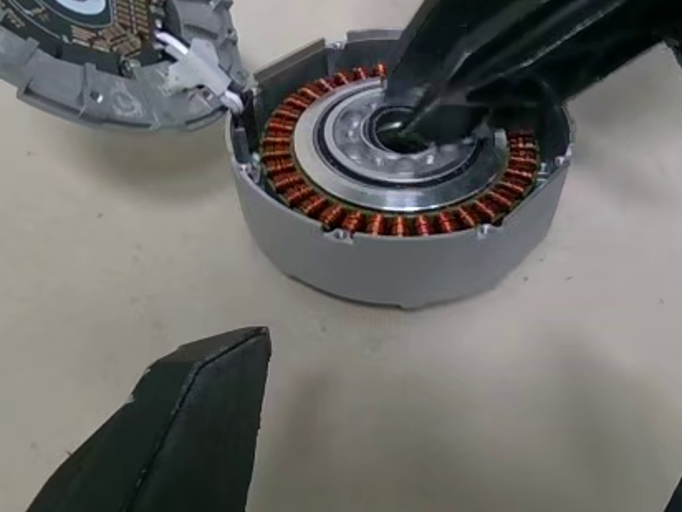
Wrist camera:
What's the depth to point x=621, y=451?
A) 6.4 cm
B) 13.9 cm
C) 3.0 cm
B
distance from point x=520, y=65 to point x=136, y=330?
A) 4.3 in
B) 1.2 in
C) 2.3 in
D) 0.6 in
A
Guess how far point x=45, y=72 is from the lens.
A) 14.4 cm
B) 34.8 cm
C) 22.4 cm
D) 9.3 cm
A
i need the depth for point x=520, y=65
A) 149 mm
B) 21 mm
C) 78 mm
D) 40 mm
A
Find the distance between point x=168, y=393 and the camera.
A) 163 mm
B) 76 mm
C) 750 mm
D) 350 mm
B
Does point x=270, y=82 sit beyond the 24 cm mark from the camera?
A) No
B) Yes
A
